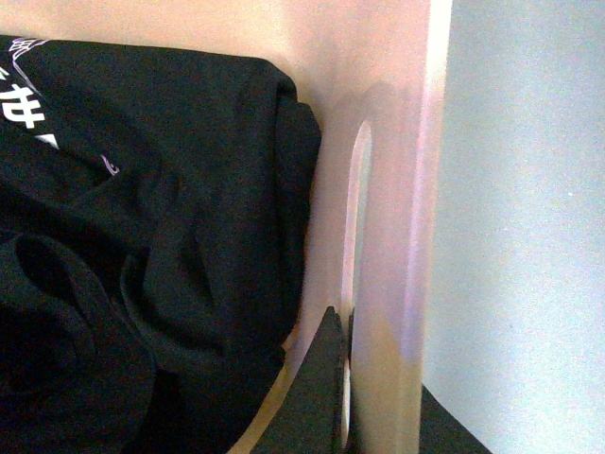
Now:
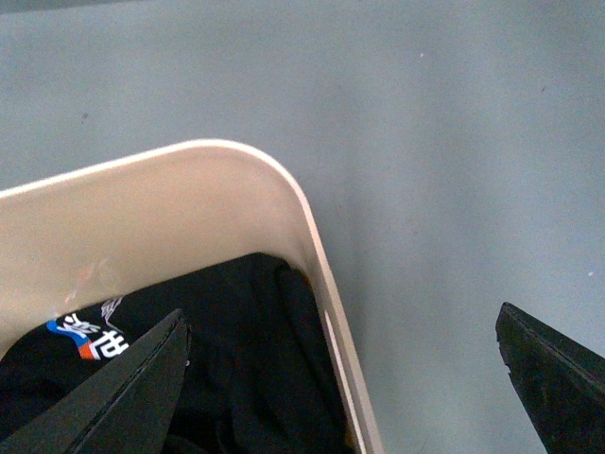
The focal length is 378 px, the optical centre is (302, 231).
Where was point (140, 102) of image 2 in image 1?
out of view
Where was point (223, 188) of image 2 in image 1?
out of view
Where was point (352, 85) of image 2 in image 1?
out of view
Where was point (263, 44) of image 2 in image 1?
out of view
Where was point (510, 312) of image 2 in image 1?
on the gripper
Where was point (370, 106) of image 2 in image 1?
out of view
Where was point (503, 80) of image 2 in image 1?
out of view
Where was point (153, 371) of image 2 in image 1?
on the gripper
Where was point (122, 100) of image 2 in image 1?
out of view
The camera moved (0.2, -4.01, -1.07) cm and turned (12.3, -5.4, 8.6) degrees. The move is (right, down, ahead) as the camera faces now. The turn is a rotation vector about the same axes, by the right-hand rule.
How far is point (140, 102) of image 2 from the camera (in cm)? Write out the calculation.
Match in image 1: out of view, so can't triangulate
Depth ≈ 47.8 cm
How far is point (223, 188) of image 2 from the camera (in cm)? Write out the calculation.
Match in image 1: out of view, so can't triangulate
Depth ≈ 20.9 cm
